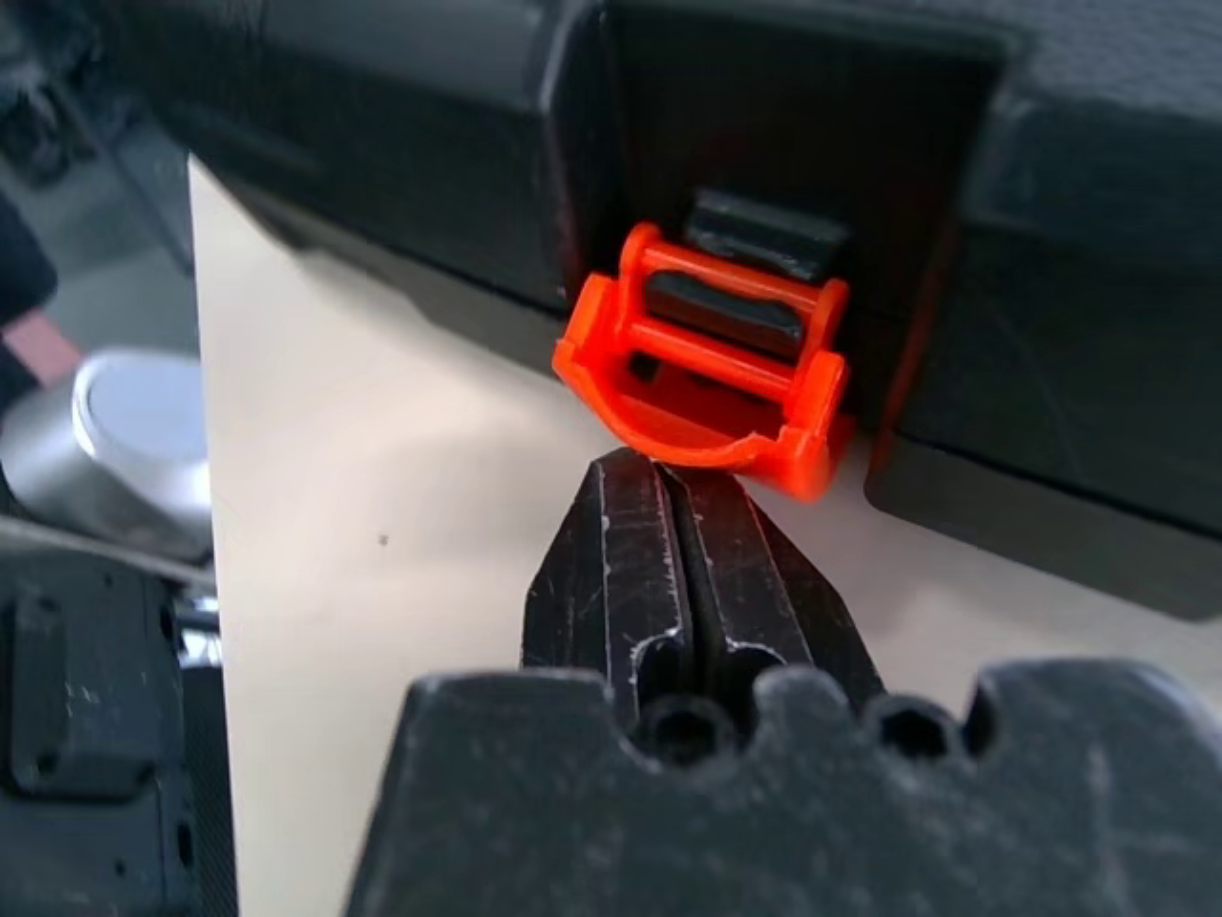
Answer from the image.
- the orange latch seen at <711, 365> width, estimated (centimeters): 2.8
- camera-to-orange latch seen at <711, 365> distance (centimeters): 7.9
